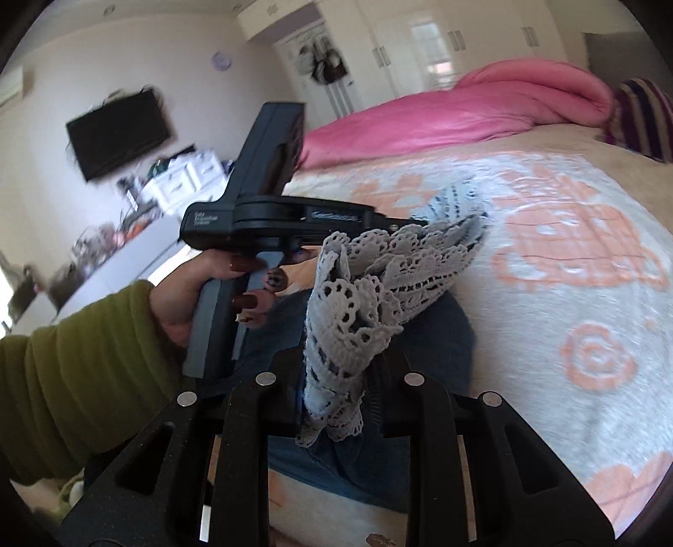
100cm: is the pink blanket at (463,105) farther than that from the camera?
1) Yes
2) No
2) No
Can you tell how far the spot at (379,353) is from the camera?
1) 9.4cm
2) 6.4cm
1) 9.4cm
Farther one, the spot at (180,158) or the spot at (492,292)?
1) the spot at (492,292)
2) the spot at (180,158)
2) the spot at (180,158)
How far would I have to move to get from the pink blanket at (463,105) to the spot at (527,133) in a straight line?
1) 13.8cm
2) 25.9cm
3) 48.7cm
2) 25.9cm
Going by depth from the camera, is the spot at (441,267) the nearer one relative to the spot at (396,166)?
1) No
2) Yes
2) Yes
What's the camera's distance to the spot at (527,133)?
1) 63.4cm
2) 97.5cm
1) 63.4cm
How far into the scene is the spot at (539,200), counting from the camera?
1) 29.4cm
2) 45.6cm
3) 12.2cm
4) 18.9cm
1) 29.4cm
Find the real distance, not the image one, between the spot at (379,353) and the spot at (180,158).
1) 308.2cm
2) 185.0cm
2) 185.0cm
